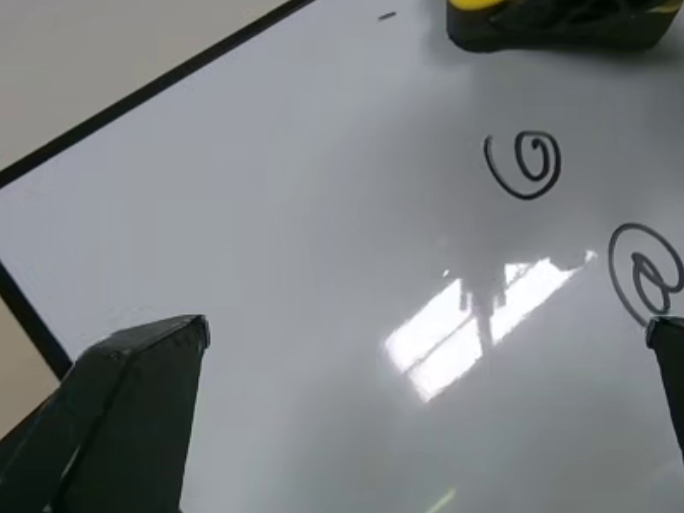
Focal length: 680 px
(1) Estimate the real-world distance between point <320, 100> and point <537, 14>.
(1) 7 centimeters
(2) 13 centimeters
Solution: 1
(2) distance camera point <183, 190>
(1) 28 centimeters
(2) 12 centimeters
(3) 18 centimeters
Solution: 3
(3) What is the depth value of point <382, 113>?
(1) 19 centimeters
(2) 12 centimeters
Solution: 1
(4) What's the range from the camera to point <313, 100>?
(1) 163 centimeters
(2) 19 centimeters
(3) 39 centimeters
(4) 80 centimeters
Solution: 2
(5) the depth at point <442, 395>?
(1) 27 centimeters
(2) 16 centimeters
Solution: 2
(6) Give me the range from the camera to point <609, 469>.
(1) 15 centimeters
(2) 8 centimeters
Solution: 1
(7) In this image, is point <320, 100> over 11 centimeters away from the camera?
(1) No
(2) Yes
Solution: 2
